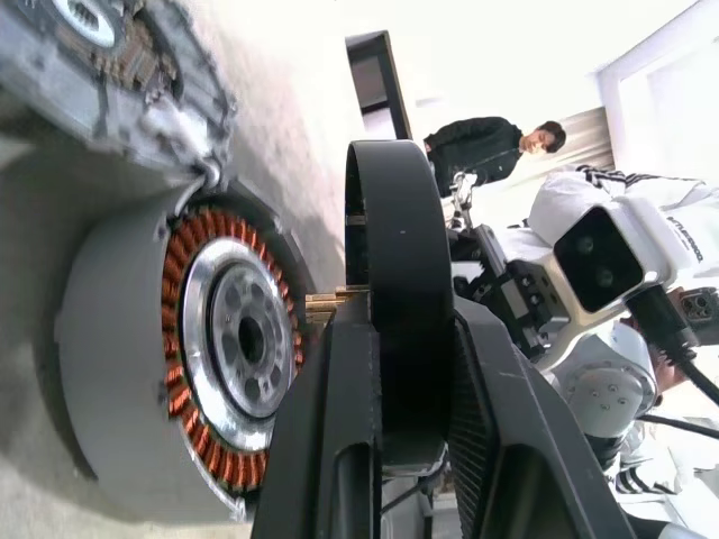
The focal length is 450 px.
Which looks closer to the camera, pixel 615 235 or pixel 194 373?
pixel 194 373

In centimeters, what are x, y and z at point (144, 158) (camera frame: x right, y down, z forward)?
(-5.1, -2.7, 10.5)

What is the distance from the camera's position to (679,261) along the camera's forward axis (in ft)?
0.61

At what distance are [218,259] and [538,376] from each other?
94 mm

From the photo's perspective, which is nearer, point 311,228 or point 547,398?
point 547,398

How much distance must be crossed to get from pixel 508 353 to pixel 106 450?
89 millimetres

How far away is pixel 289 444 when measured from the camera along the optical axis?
0.200ft

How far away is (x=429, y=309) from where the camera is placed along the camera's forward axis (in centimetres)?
7.8

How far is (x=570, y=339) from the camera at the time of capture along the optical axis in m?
0.22

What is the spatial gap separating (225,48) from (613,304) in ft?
0.75

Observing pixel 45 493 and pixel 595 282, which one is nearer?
pixel 45 493

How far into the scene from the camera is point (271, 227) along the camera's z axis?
0.16 m

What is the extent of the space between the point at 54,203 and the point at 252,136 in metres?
0.14

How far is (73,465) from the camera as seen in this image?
0.324 ft

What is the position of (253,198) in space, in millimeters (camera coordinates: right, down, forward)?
(-34, -24, 147)

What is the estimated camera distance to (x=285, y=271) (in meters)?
0.17

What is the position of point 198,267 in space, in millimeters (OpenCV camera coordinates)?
(-43, -1, 119)

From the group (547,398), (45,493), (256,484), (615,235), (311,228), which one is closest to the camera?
(547,398)

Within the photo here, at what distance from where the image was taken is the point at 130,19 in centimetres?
12.0

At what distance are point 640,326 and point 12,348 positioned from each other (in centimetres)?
23.5

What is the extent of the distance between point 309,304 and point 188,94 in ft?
0.24

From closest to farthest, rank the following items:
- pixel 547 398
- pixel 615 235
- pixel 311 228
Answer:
1. pixel 547 398
2. pixel 615 235
3. pixel 311 228

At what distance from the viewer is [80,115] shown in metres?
0.09
